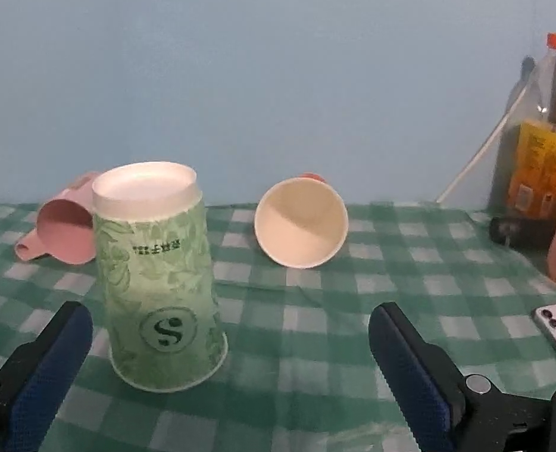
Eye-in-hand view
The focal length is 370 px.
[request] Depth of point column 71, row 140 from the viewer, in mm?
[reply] 420
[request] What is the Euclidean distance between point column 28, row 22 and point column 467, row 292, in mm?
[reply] 603
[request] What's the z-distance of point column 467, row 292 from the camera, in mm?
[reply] 325
